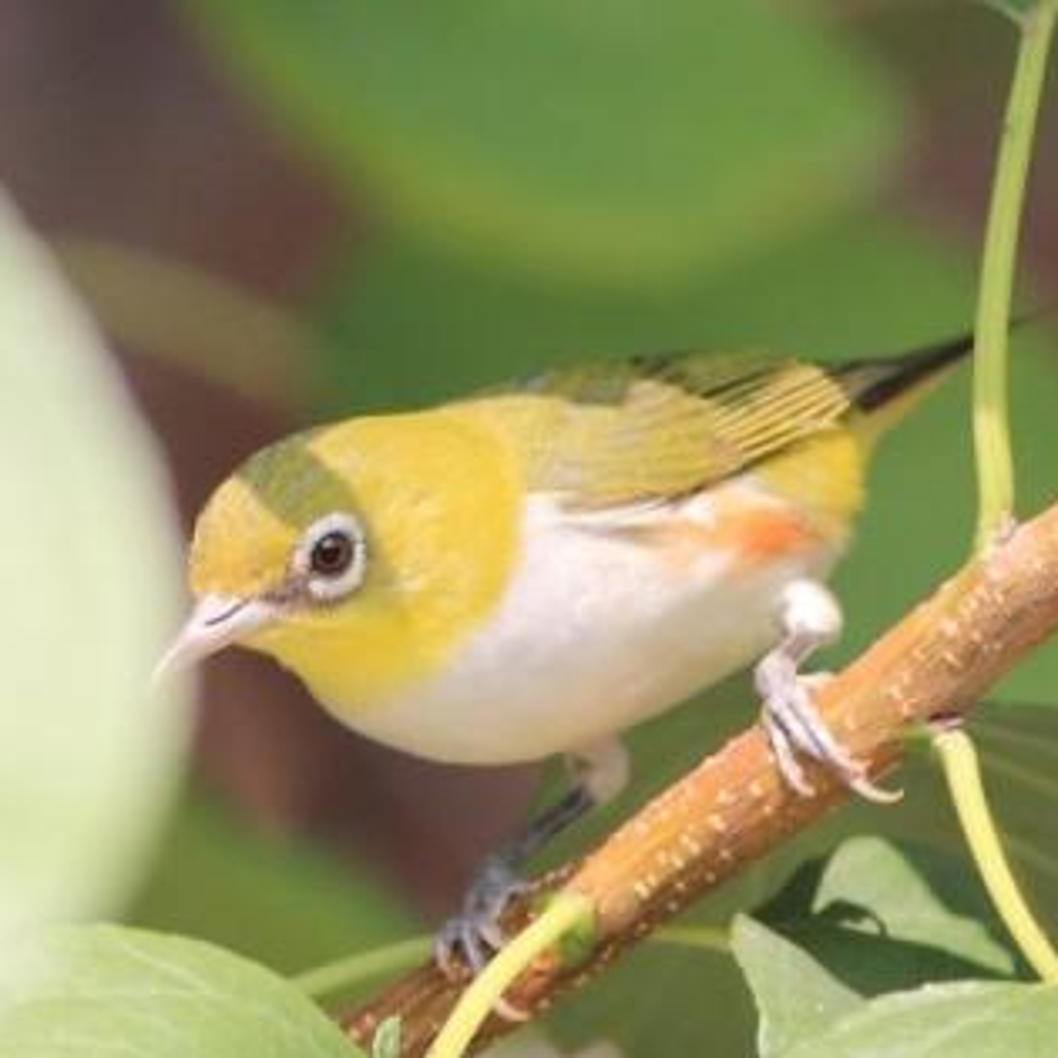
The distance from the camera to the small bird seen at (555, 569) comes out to 60.3 centimetres.
